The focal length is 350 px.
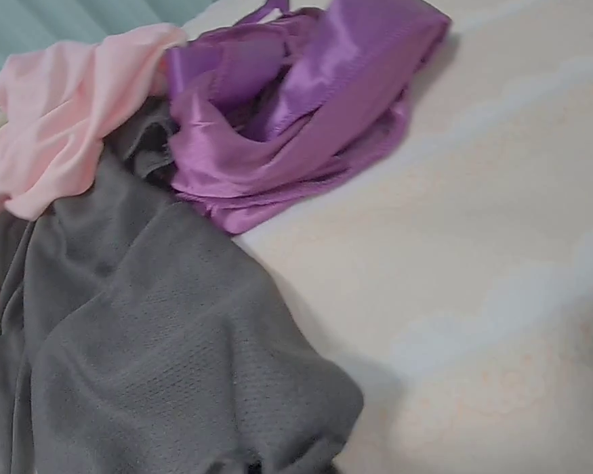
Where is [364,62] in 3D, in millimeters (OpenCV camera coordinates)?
(29, -71, 137)

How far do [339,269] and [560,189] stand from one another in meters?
0.079

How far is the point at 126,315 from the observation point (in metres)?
0.121

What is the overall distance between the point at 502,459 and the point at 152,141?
0.200m

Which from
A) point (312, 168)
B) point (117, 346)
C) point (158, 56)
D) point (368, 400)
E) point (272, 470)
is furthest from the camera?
point (158, 56)

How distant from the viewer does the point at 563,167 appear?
0.341 feet

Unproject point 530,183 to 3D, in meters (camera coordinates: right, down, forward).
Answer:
(0.078, -0.019, 0.107)

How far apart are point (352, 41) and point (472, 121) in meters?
0.059

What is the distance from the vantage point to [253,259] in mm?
138

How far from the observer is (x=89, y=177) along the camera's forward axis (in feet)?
0.575

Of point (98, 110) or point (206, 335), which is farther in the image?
point (98, 110)

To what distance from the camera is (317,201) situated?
0.490 feet

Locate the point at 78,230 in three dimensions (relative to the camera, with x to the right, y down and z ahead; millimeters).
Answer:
(-108, -5, 156)

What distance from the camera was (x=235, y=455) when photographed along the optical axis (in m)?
0.075

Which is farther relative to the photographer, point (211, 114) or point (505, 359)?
point (211, 114)

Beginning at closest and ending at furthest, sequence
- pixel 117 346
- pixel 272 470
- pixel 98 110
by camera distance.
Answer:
pixel 272 470 < pixel 117 346 < pixel 98 110

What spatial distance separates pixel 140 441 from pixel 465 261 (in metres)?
0.112

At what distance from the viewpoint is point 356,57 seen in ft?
0.451

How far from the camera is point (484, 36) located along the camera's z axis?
0.554 ft

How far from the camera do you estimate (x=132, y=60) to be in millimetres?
186

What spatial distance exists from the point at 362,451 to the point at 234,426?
34 mm

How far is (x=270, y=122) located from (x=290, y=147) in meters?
0.020
